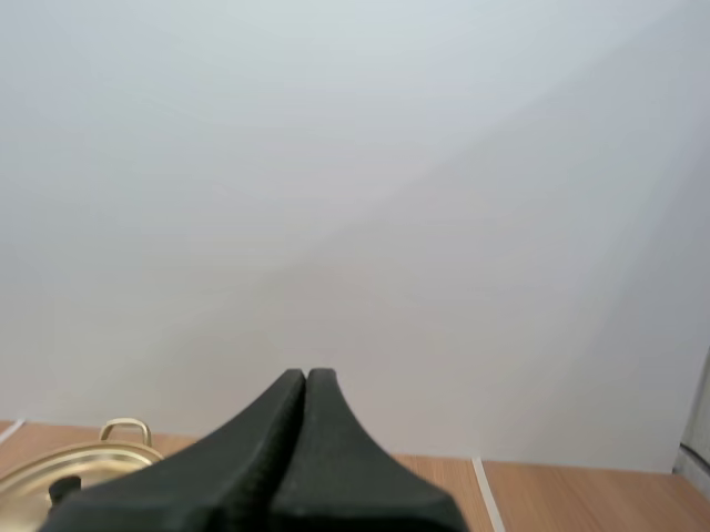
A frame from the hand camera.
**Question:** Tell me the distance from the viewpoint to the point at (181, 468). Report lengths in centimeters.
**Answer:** The depth is 6.0 centimeters.

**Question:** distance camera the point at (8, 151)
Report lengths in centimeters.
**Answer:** The point at (8, 151) sits about 47.9 centimeters away.

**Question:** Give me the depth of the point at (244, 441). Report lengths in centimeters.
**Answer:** 7.2 centimeters, roughly.

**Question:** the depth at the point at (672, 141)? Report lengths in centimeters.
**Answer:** Close to 45.6 centimeters.

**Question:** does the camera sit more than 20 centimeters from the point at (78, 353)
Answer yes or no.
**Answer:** yes

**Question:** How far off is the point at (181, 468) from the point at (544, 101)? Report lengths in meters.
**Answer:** I get 0.492 meters.

